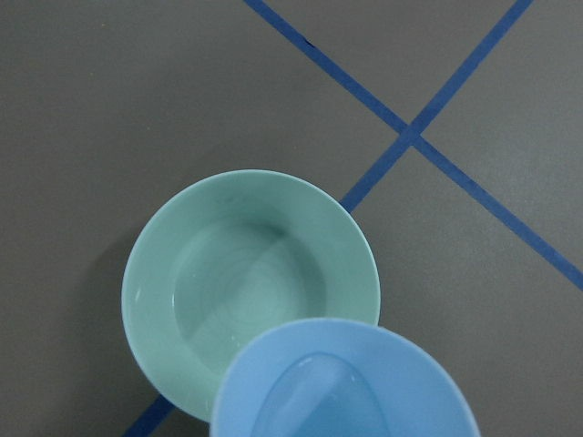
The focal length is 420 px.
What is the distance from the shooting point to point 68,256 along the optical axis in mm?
233

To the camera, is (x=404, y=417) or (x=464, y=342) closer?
(x=404, y=417)

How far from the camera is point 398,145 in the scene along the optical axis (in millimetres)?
280

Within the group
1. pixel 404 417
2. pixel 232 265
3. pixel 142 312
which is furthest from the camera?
pixel 232 265

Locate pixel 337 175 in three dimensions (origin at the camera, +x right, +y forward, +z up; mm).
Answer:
(29, 268, 27)

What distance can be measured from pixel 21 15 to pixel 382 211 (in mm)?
263

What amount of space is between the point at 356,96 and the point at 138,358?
0.21 meters

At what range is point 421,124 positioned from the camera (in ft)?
0.94

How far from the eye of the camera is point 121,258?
237mm

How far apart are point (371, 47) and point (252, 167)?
0.13 m

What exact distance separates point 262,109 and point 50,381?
0.20 meters

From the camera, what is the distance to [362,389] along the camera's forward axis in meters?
0.18

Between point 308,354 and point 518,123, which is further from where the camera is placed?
point 518,123

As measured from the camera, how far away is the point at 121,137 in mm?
255

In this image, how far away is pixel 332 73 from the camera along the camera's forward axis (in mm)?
287

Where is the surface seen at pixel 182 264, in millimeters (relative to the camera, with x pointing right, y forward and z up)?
(-61, 234, -27)

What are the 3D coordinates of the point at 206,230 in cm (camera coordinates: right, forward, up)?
(-4.8, 23.7, -0.8)

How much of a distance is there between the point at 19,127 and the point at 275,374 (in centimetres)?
20.8

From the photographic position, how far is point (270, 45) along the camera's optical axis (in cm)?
28.6

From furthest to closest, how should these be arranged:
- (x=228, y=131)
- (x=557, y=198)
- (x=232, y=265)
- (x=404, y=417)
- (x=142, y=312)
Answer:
1. (x=557, y=198)
2. (x=228, y=131)
3. (x=232, y=265)
4. (x=142, y=312)
5. (x=404, y=417)

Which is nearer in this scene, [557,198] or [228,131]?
[228,131]

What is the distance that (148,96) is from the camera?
0.26 meters

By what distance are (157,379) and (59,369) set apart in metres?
0.07
